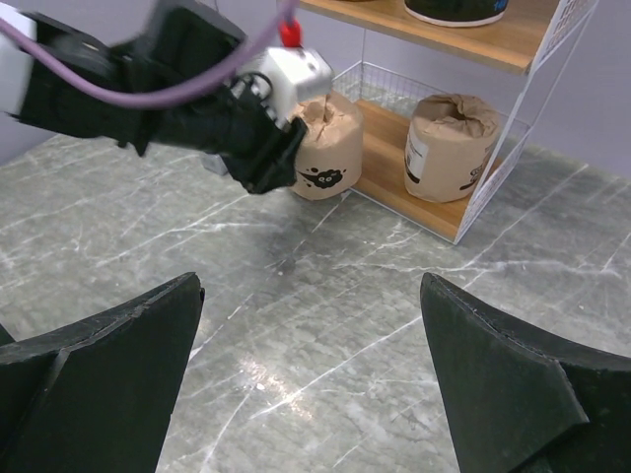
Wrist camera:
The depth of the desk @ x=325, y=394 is 40.5 cm.
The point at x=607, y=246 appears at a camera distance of 51.6 cm.
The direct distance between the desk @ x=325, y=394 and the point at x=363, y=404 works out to 4.0 cm.
